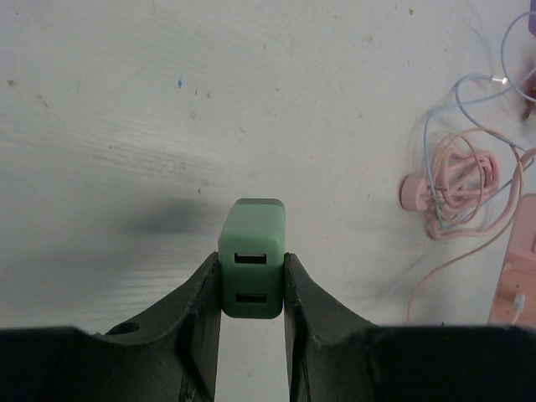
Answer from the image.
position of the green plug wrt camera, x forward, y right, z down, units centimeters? [12.0, -0.8, 1.3]
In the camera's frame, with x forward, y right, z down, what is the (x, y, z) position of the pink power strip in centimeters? [24.3, 18.4, 5.3]
